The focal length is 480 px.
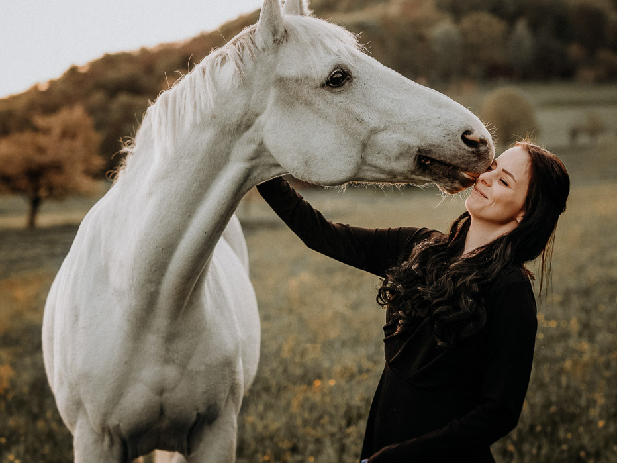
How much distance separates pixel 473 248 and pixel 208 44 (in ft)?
73.7

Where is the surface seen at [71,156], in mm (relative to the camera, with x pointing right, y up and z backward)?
(-10220, 3234, -20456)

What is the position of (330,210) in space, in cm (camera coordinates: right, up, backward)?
(93, 90, -2065)

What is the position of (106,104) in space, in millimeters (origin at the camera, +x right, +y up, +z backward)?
(-10873, 6870, -25497)

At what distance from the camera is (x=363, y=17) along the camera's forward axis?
33.6m

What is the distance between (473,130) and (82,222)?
1894mm

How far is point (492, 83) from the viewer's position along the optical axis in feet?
117

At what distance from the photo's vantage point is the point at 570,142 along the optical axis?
27.3m

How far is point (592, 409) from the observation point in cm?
383

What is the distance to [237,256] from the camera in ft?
11.1

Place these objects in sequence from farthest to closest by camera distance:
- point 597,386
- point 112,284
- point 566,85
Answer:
point 566,85
point 597,386
point 112,284

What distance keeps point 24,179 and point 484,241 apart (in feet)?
72.8

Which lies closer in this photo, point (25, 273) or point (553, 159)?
point (553, 159)

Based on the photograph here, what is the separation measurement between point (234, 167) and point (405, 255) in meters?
0.92

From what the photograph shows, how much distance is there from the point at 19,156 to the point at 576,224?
67.3 feet

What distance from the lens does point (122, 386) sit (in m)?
1.82

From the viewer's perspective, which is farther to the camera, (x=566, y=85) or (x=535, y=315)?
(x=566, y=85)

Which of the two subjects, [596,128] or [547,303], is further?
[596,128]

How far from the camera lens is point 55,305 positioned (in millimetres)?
2309

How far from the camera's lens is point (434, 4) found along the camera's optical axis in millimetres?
40378

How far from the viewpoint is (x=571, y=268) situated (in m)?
8.70

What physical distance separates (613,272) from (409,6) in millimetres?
36313

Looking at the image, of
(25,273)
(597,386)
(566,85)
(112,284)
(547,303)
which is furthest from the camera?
(566,85)
